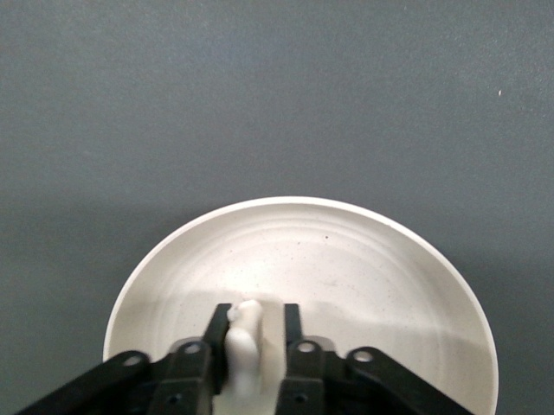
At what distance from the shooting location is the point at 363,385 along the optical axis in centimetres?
10.2

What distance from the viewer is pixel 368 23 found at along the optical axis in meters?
0.159

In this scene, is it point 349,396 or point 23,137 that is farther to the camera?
point 23,137

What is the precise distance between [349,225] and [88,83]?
0.154m

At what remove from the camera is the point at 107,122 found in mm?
177

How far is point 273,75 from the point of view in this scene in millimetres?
166

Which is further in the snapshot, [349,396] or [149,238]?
[149,238]

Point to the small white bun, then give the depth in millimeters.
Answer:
(245,346), 133 millimeters

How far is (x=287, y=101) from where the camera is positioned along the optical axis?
0.552 ft

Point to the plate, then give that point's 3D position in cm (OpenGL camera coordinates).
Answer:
(363, 259), at (4.4, -2.5, -17.5)

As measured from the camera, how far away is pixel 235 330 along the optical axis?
0.135 meters

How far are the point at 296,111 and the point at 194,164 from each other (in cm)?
6.0

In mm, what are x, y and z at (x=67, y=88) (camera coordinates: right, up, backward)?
(-112, 65, -175)

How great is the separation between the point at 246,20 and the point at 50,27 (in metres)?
0.101

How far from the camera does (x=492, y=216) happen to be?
17.0 cm

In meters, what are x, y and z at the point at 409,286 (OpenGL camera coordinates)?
(0.067, -0.039, -0.173)

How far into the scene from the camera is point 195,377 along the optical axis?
9.8 centimetres

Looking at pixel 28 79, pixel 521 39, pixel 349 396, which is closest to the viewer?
pixel 349 396

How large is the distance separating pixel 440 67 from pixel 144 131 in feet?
0.499
